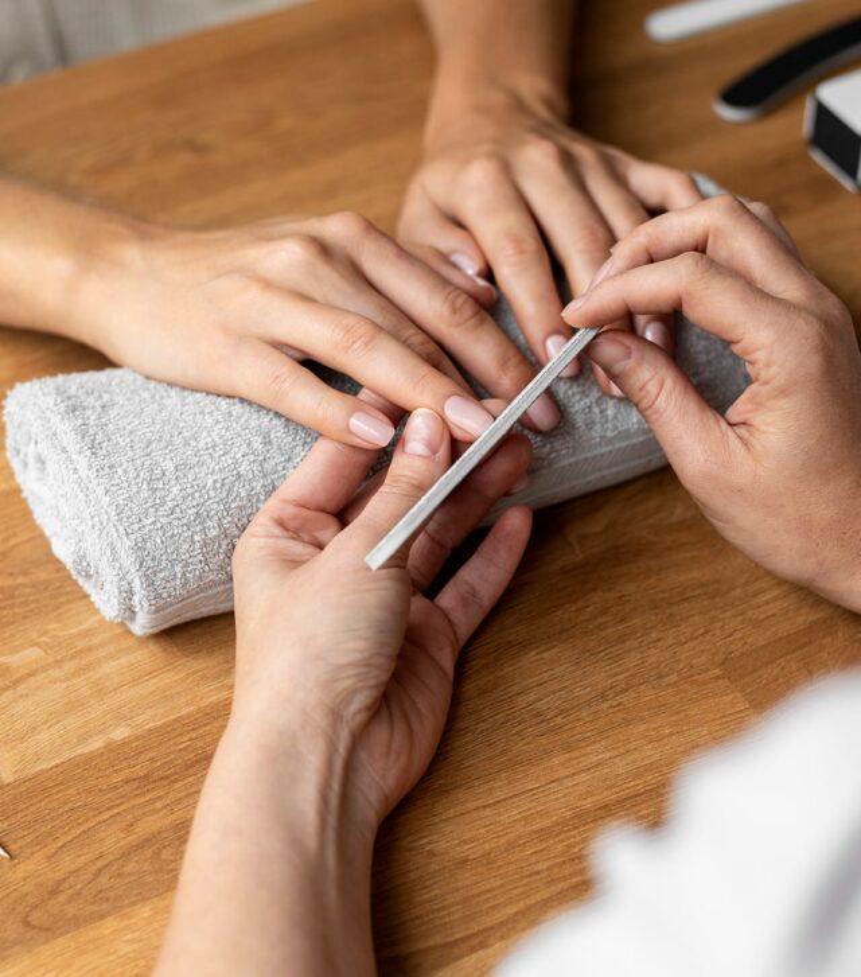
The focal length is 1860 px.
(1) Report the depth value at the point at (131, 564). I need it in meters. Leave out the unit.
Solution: 0.710
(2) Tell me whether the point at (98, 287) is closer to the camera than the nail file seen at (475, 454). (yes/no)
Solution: no
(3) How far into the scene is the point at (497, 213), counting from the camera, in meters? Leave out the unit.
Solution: 0.826
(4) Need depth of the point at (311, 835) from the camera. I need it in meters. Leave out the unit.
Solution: 0.634
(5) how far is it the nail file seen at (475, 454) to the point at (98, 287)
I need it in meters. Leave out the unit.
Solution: 0.223
